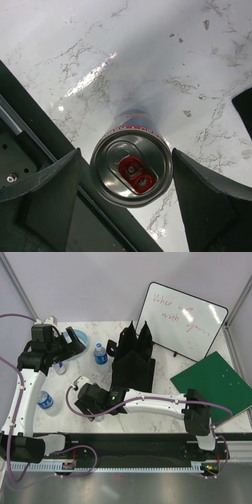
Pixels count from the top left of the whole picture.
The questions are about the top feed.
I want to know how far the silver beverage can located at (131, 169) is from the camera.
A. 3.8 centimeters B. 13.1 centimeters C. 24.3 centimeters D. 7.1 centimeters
B

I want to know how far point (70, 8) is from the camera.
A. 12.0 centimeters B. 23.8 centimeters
B

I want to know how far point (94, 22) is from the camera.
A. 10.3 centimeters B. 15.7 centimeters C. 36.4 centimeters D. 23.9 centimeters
D

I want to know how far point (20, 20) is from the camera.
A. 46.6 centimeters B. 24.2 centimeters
B

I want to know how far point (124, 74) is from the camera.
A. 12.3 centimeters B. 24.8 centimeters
B

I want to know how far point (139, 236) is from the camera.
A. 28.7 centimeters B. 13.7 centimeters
A

